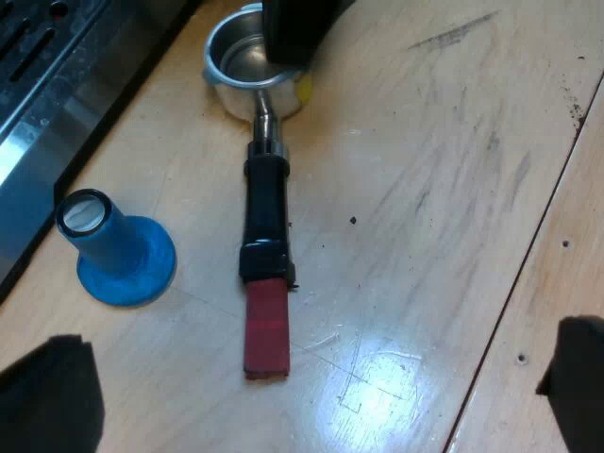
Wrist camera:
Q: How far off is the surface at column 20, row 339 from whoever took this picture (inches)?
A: 12.0 in
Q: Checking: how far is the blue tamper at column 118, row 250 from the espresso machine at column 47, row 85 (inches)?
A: 3.9 in
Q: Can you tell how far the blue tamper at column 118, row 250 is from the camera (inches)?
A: 10.7 in
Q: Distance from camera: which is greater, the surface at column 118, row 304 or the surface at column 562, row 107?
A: The surface at column 562, row 107
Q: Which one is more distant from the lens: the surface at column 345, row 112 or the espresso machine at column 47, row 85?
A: The surface at column 345, row 112
